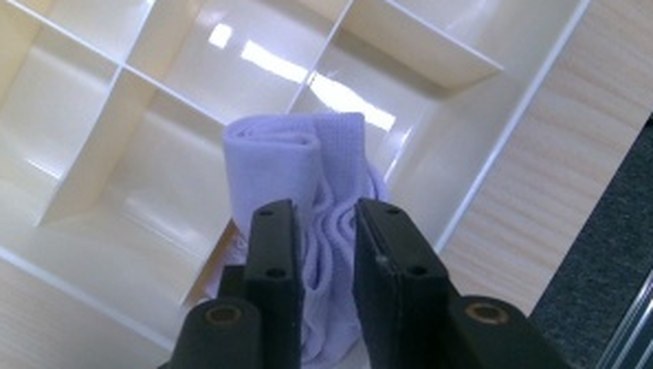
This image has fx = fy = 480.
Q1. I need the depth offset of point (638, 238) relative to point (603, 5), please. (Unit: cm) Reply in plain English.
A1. 80.6 centimeters more distance.

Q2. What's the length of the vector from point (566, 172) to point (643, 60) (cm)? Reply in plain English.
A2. Straight line: 6.0 centimeters.

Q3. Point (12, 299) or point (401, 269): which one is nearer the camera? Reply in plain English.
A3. The closer one is point (401, 269).

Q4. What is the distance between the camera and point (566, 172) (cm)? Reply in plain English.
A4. Estimated at 22.9 centimeters.

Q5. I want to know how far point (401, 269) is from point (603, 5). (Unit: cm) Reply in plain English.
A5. About 20.9 centimeters.

